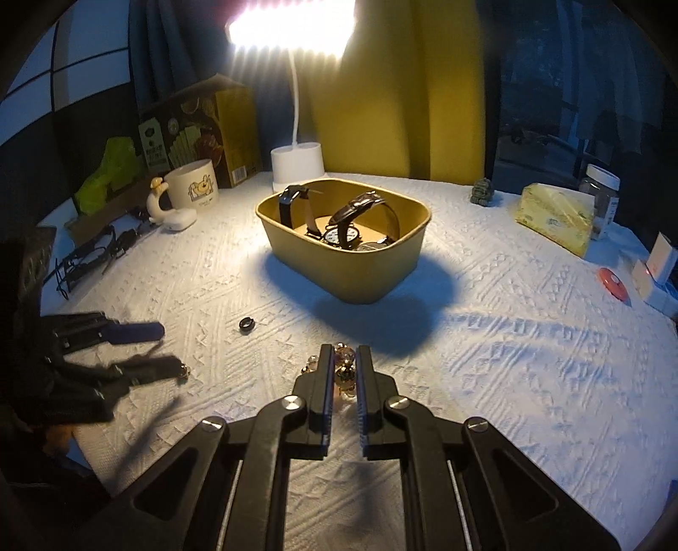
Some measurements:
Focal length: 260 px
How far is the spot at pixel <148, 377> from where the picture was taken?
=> 12.6 centimetres.
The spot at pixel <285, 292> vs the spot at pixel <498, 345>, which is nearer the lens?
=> The spot at pixel <498, 345>.
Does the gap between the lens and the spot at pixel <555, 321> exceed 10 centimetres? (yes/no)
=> Yes.
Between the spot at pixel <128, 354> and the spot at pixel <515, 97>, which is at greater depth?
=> The spot at pixel <515, 97>.
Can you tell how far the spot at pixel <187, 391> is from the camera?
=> 15.6 centimetres.
